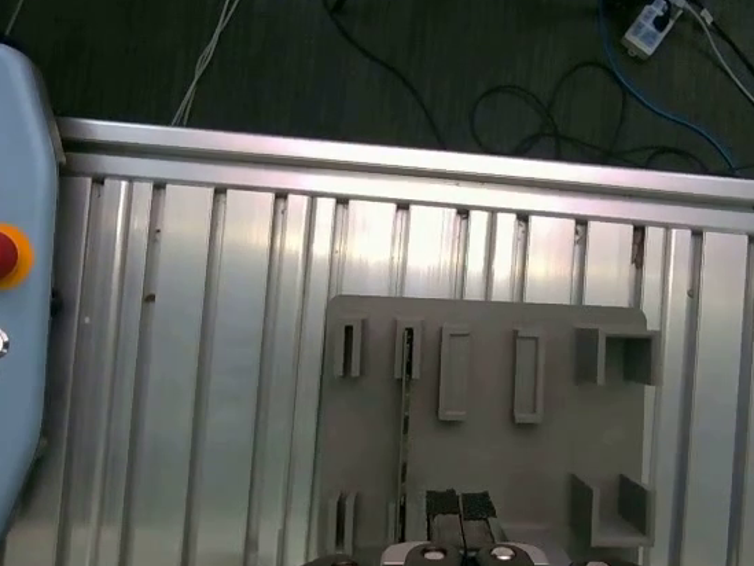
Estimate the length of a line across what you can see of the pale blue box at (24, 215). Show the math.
Real size ≈ 24.9 cm
Opposite edges: (24, 55), (24, 482)
Apparent size = 482 - 55 = 427 px
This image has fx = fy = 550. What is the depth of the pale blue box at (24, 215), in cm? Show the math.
Depth = focal length × real size / apparent size = 550 × 24.9 / 427 = 32.1 cm
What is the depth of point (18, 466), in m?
0.31
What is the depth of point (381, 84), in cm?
119.4
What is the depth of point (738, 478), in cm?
36.2
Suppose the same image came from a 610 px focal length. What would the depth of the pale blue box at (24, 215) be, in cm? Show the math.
Depth = focal length × real size / apparent size = 610 × 24.9 / 427 = 35.6 cm
